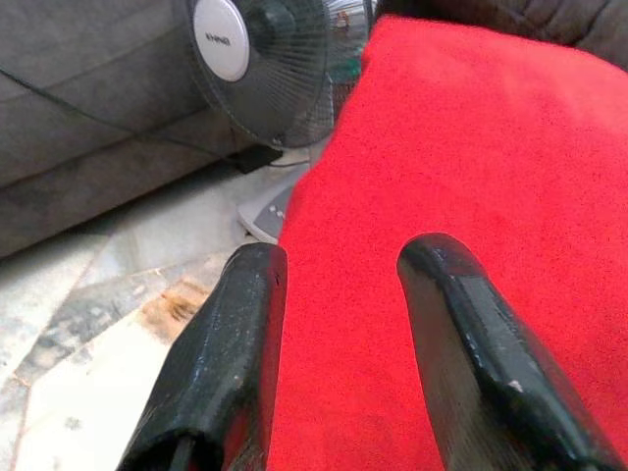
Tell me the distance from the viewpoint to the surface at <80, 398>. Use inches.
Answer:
I'd estimate 22.4 inches.
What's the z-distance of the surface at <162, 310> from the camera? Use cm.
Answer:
67.5 centimetres, roughly.
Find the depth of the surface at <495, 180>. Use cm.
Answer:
It's roughly 24.4 centimetres from the lens.
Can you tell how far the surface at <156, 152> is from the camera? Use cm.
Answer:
About 73.8 centimetres.
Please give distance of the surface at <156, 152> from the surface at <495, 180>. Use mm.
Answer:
Best guess: 650 millimetres.
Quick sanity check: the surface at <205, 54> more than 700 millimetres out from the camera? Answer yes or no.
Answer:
No
